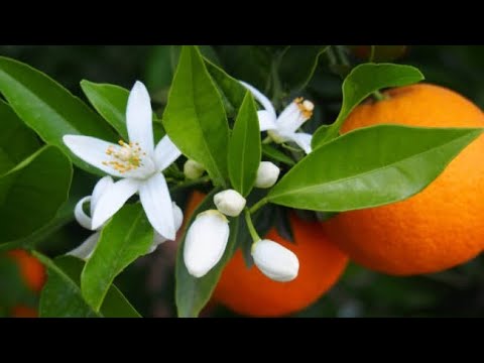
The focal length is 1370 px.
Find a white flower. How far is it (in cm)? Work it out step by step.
Pixel: (132, 166)
Endpoints: (134, 84), (164, 237)
Span in the image = √((164 − 134)² + (237 − 84)²) = 156 px
Physical span ≈ 4.0 cm
Distance = focal length × physical span ÷ span in the image = 1370 × 4.0 ÷ 156 = 35.1 cm
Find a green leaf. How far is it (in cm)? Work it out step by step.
Pixel: (198, 116)
Endpoints: (183, 47), (216, 184)
Span in the image = √((216 − 183)² + (184 − 47)²) = 141 px
Physical span ≈ 3.4 cm
Distance = focal length × physical span ÷ span in the image = 1370 × 3.4 ÷ 141 = 33.0 cm
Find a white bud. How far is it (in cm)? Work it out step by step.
Pixel: (206, 242)
Endpoints: (194, 275), (217, 211)
Span in the image = √((217 − 194)² + (275 − 211)²) = 68 px
Physical span ≈ 1.7 cm
Distance = focal length × physical span ÷ span in the image = 1370 × 1.7 ÷ 68 = 34.2 cm
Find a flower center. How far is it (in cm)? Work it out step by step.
Pixel: (125, 156)
Endpoints: (103, 161), (145, 153)
Span in the image = √((145 − 103)² + (161 − 153)²) = 43 px
Physical span ≈ 1.1 cm
Distance = focal length × physical span ÷ span in the image = 1370 × 1.1 ÷ 43 = 35.0 cm
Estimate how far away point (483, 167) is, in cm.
37.5
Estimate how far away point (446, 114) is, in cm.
38.2
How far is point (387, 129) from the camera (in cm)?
32.6
